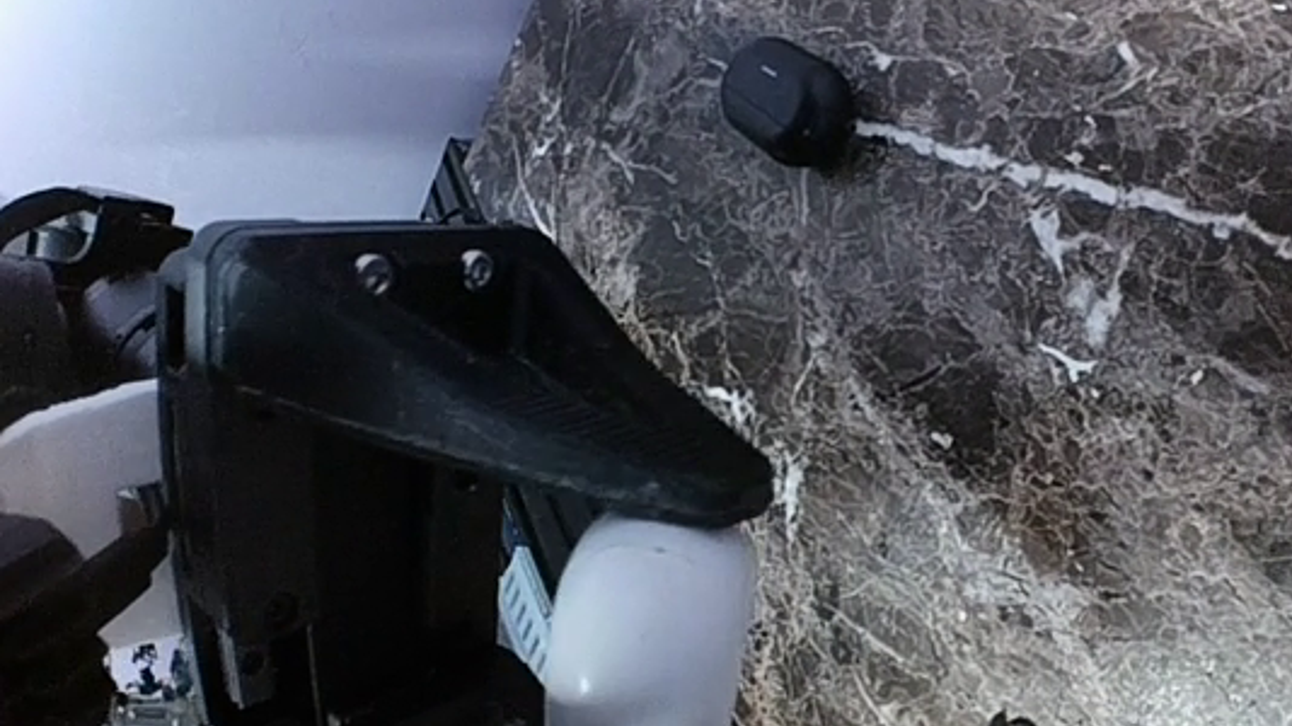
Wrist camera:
* **width across the black case at (787,95) (meters):** 0.039
* **the black case at (787,95) distance to camera (meters):** 0.278
